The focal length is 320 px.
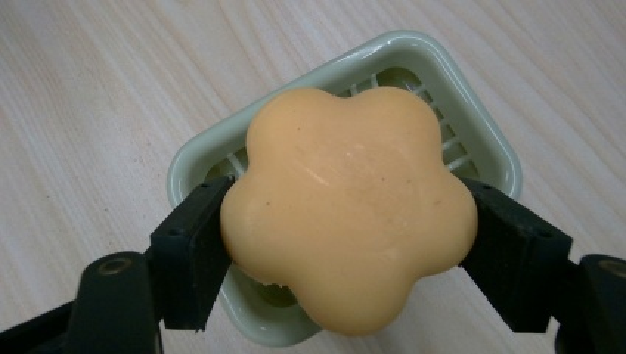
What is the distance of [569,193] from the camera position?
15.2cm

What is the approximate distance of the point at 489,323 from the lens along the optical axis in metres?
0.144

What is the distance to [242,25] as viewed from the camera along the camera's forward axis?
0.163 metres

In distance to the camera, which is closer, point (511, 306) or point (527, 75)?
point (511, 306)

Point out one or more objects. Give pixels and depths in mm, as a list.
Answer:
- orange flower-shaped soap (347, 205): 69 mm
- pale green slotted soap dish (473, 126): 125 mm

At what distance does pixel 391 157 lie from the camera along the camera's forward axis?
7.1cm

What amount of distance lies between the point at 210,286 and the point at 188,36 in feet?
0.449

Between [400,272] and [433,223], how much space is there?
0.013 meters

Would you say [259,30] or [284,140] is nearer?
[284,140]

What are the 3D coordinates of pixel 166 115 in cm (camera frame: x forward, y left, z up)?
(15.7, 7.2, 3.0)

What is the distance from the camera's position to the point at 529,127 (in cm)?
15.6

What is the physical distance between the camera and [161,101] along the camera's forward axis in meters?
0.157

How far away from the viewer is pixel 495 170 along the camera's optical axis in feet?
0.408

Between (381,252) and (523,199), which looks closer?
(381,252)

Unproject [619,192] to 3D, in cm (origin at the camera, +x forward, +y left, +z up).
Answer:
(15.2, -14.6, -0.8)

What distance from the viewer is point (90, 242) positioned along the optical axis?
149 mm

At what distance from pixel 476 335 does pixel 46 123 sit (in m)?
0.227

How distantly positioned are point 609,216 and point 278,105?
0.170 metres
